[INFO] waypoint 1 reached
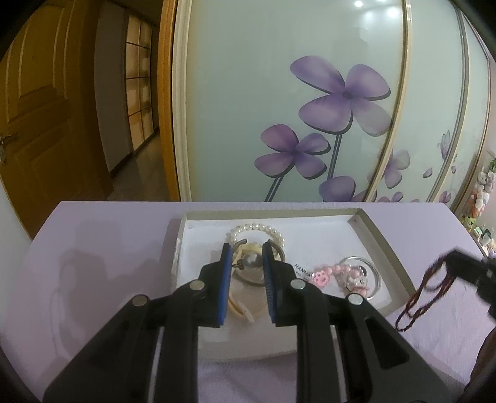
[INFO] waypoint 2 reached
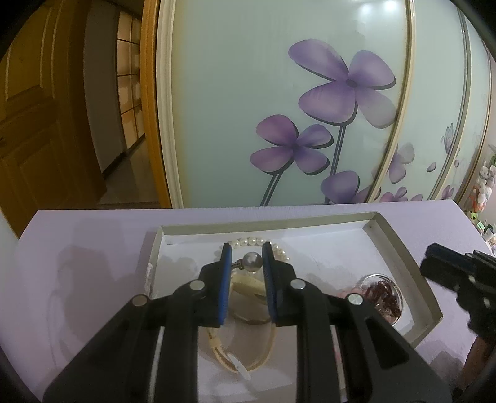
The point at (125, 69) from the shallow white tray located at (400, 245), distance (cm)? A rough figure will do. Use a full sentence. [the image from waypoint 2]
The distance of the point at (125, 69) from the shallow white tray located at (400, 245) is about 285cm.
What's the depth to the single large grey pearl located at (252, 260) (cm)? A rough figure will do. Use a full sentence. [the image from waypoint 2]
The camera depth at the single large grey pearl located at (252, 260) is 12cm.
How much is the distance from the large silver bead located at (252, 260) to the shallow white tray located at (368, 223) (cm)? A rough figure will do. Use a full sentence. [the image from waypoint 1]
distance from the large silver bead located at (252, 260) to the shallow white tray located at (368, 223) is roughly 26cm
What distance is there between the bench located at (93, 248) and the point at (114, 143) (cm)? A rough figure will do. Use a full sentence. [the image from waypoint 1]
The bench located at (93, 248) and the point at (114, 143) are 203cm apart.
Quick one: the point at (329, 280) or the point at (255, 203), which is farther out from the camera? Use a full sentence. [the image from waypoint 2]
For the point at (255, 203) versus the point at (329, 280), the deeper object is the point at (255, 203).
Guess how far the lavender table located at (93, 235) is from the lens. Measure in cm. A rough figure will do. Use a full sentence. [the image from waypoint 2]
The distance between the camera and the lavender table located at (93, 235) comes out to 20cm.
